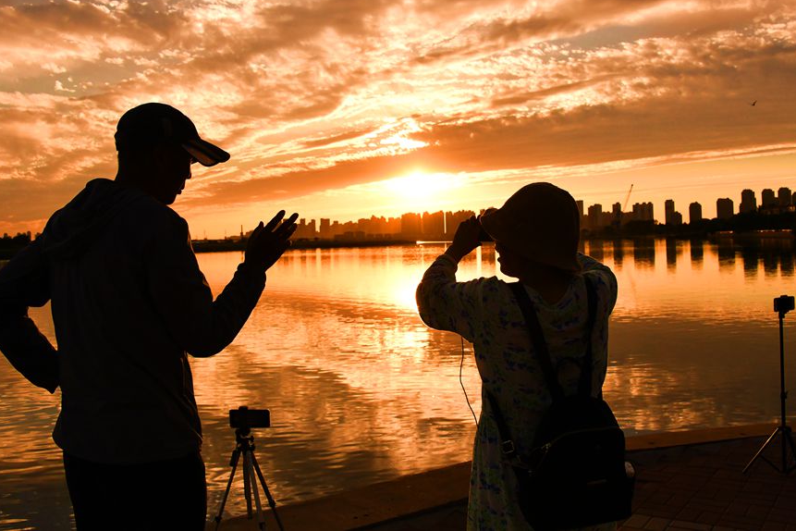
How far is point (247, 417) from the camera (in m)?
4.152
